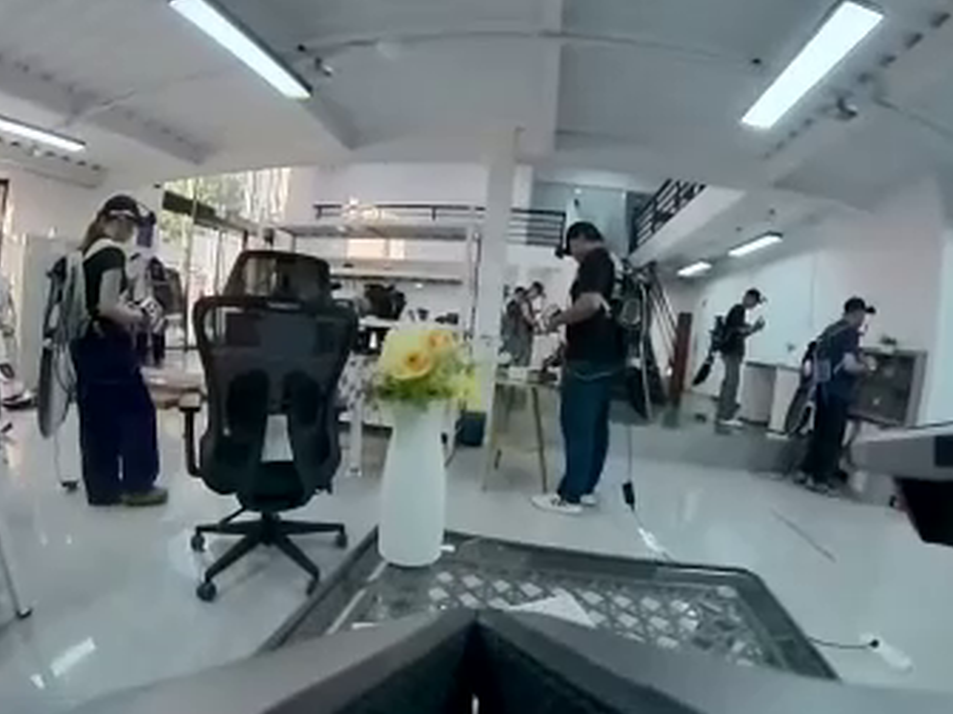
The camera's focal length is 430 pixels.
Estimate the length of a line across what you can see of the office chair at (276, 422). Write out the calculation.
Physical size: about 44.6 cm
Endpoints: (207, 424), (338, 422)
Apparent size = sqrt((338 - 207)^2 + (424 - 422)^2) = 131 px
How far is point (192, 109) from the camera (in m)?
2.991
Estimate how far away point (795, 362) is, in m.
4.309
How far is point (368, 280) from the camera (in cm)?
402.1
